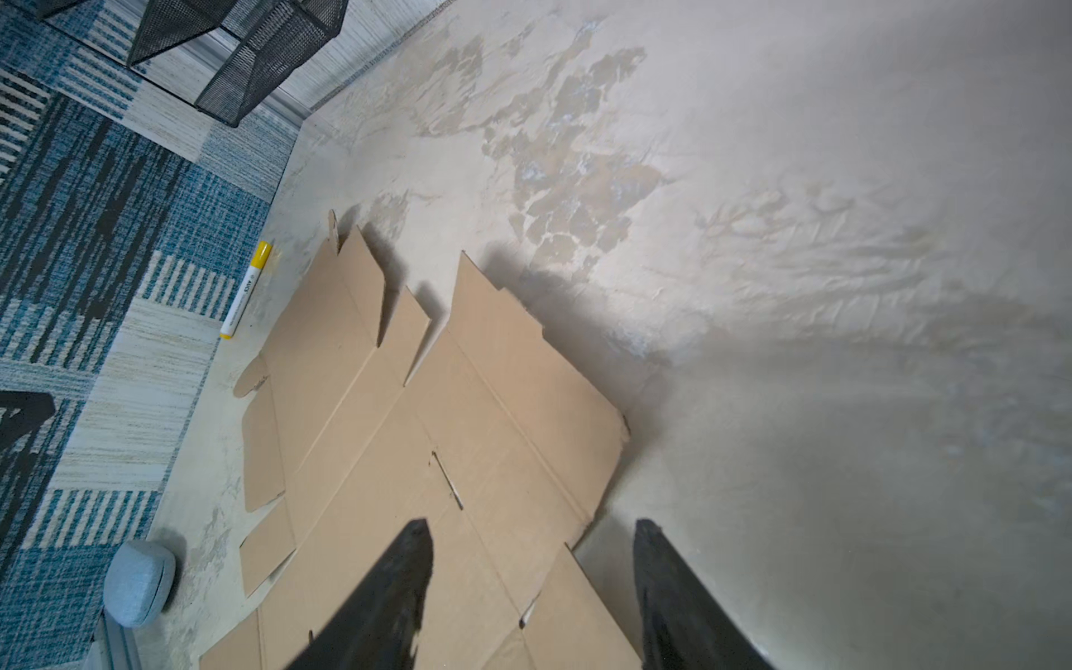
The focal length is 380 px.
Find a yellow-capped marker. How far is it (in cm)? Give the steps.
Position in the image: (262, 252)
Edges: (223, 338), (266, 242)
Apparent span = √((266 - 223)² + (338 - 242)²) = 105 px
Real span ≈ 14.2 cm
Distance = focal length × real span / apparent span = 380 × 14.2 / 105 = 51.4 cm
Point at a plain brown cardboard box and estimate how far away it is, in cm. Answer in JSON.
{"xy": [486, 445], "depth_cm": 20.9}
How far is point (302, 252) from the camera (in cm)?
47.0
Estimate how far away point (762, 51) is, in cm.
17.9
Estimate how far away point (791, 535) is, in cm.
12.3
